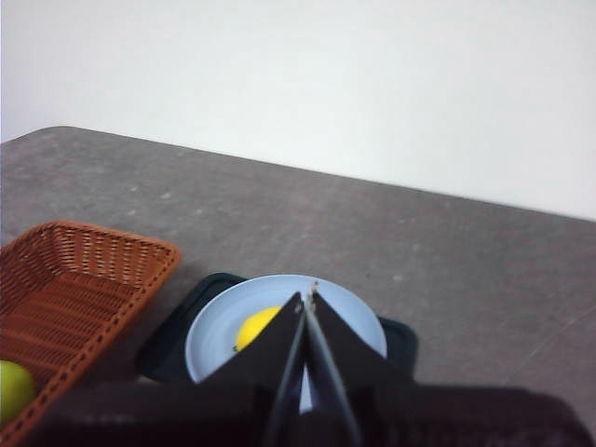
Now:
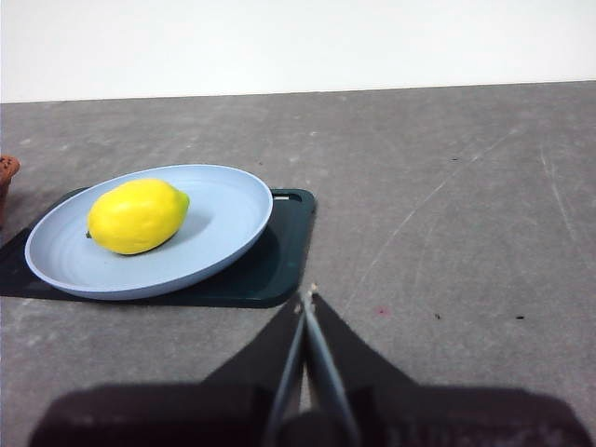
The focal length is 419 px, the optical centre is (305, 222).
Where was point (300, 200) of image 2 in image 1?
[403, 338]
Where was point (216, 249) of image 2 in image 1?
hidden
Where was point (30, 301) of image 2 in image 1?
hidden
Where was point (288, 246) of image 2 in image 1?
hidden
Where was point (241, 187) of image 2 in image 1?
[356, 316]
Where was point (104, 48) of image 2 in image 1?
[240, 115]
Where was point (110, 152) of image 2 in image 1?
[237, 227]
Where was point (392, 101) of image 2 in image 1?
[494, 220]
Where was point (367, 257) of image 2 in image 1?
hidden
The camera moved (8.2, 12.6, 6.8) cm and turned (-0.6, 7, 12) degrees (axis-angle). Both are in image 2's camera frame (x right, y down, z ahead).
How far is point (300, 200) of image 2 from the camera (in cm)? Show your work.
Same point in image 1: (403, 338)
Lens distortion: small
Corrected for the turn = (403, 338) rotated by (0.6, -7, -12) degrees = (371, 314)
Shift in y = 314 − 200 = 114 px
Pixels from centre = 314 − 222 = 92 px
Depth = (focal length × move down − pixels from centre × move ahead) ÷ shift = (419 × 12.6 − 92 × 6.8) ÷ 114 = (5279.4 − 625.6) ÷ 114 = 4653.8 ÷ 114 = 40.8 cm
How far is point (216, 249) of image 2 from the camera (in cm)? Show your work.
Same point in image 1: hidden, so can't triangulate
Estimated depth ≈ 35.2 cm
